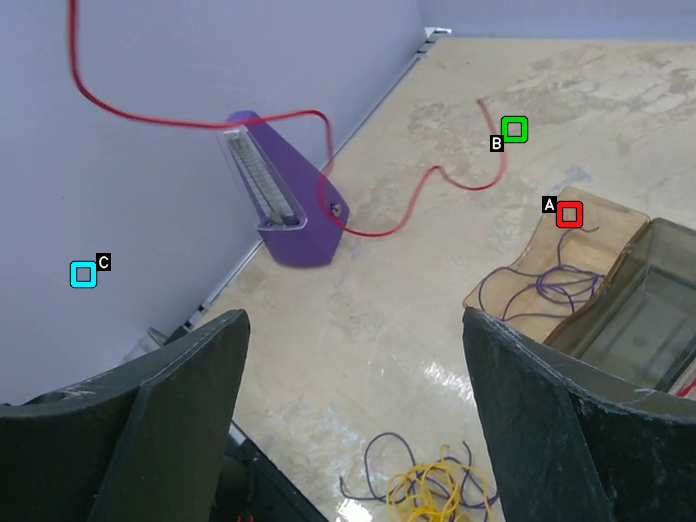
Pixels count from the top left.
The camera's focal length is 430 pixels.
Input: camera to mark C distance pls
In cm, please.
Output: The depth is 53.6 centimeters.
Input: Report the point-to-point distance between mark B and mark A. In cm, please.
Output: Roughly 19.3 centimeters in a straight line.
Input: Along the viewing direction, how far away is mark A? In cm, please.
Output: Around 42.9 centimeters.
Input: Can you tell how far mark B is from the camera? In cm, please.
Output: Its depth is about 57.1 centimeters.
